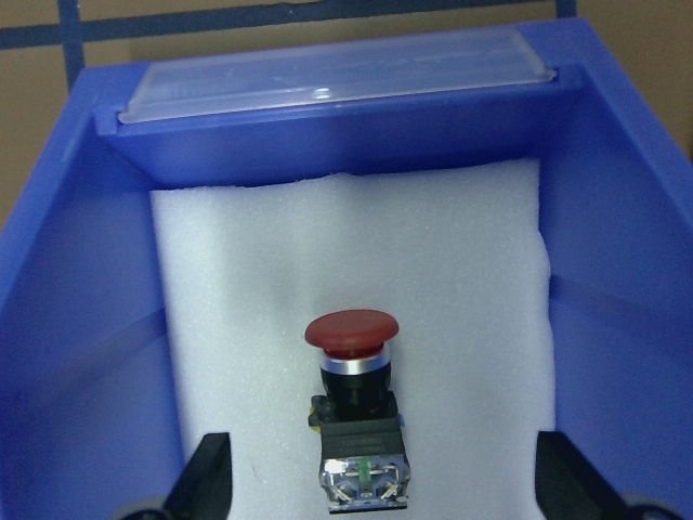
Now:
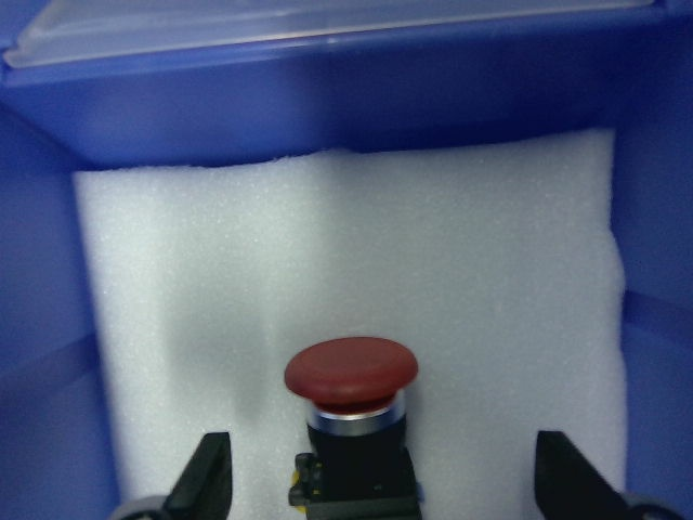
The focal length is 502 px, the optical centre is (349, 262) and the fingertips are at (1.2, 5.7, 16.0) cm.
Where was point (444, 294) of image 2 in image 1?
[419, 278]
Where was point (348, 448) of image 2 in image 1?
[350, 383]
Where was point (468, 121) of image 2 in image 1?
[434, 154]
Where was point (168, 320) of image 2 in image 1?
[217, 298]
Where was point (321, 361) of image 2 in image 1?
[330, 324]
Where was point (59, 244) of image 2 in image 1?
[141, 243]
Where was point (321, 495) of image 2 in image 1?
[330, 419]
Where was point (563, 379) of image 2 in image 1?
[507, 341]
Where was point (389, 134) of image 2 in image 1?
[378, 163]
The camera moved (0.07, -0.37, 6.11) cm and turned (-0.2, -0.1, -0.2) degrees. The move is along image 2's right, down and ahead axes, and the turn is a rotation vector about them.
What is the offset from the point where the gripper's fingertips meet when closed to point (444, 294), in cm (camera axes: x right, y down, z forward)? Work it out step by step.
In image 1: (419, 278)
Lens distortion: small
Without the rotation = (419, 278) rotated by (0.2, 0.1, 0.2) degrees = (420, 276)
Disparity in x = 420 - 444 = -24 px
Pixels from centre = 420 - 349 = 71 px
Depth = (focal length * move right - pixels from centre * move ahead) / disparity = (502 * 0.07 - 71 * 6.11) / (-24) = (35.14 - 433.81) / (-24) = -398.67 / (-24) = 16.6 cm
Right of the camera = (x - centre x) * depth / focal length = (444 - 349) * 16.6 / 502 = 3.1 cm
Down from the camera = (y - centre y) * depth / focal length = (294 - 262) * 16.6 / 502 = 1.1 cm
Offset = (right, down, depth) - fingertips = (3.1, 1.1, 16.6) - (1.2, 5.7, 16.0) = (1.9, -4.6, 0.6) cm
If I closed now, would that point be between the fingertips? no
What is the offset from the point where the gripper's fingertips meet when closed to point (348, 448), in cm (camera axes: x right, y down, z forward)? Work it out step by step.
In image 1: (350, 383)
Lens distortion: small
Without the rotation = (350, 383) rotated by (0.2, 0.1, 0.2) degrees = (350, 381)
Disparity in y = 381 - 448 = -67 px
Pixels from centre = 381 - 262 = 119 px
Depth = (focal length * move down - pixels from centre * move ahead) / disparity = (502 * (-0.37) - 119 * 6.11) / (-67) = (-185.74 - 727.09) / (-67) = -912.83 / (-67) = 13.6 cm
Right of the camera = (x - centre x) * depth / focal length = (348 - 349) * 13.6 / 502 = 0.0 cm
Down from the camera = (y - centre y) * depth / focal length = (448 - 262) * 13.6 / 502 = 5.0 cm
Offset = (right, down, depth) - fingertips = (0.0, 5.0, 13.6) - (1.2, 5.7, 16.0) = (-1.2, -0.7, -2.4) cm
If I closed now, would that point be between the fingertips? yes
